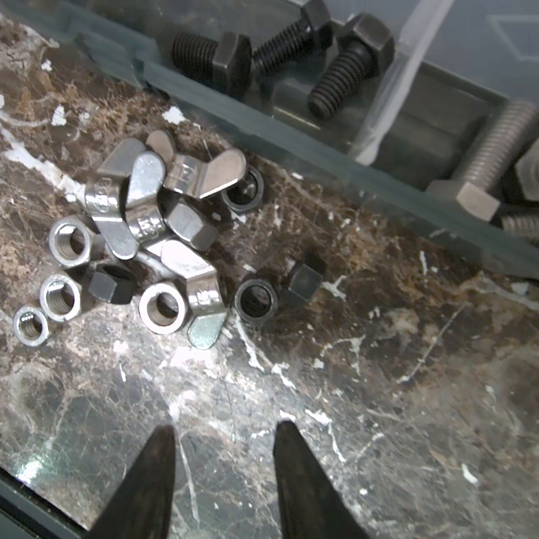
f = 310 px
Q: If the black nut seen at <113, 285> were pushed sideways toward the image's nearest edge, would it go left or right?
A: left
Q: If the robot pushed the black hex-headed metal bolt seen at <365, 38> sideways toward the black nut seen at <113, 285>, would it push to the left or right, as seen by the camera?
A: left
Q: If pixel rows were numbered from the bottom of the photo upward, which of the black hex-headed metal bolt seen at <365, 38> or the black nut seen at <113, 285> would sit on a higher-numbered row?
A: the black hex-headed metal bolt
